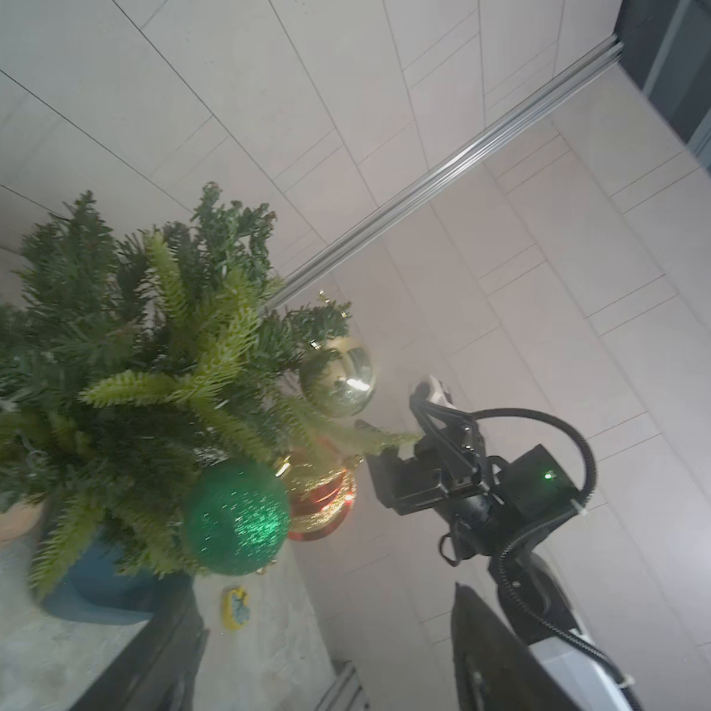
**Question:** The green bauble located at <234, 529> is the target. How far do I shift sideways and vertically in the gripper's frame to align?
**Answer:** 1.7 inches left / 2.2 inches down

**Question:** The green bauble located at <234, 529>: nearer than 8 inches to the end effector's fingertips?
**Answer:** Yes

